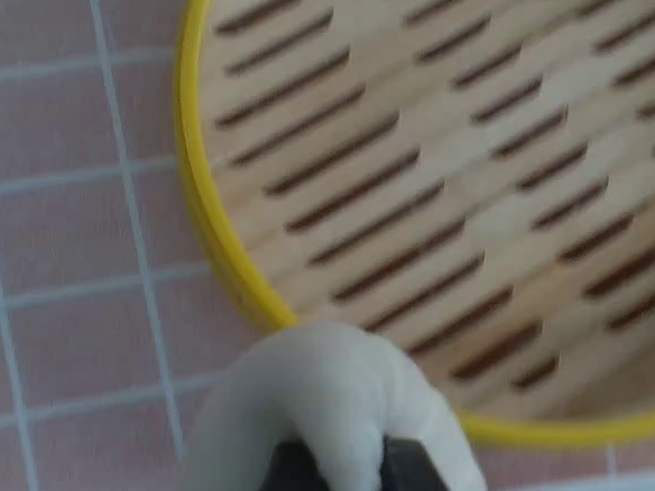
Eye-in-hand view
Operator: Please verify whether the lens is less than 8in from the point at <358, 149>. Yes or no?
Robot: No.
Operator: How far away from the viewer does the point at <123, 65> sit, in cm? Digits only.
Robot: 34.5
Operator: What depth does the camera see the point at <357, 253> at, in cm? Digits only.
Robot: 32.6
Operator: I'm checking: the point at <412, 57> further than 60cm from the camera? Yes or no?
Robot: No.
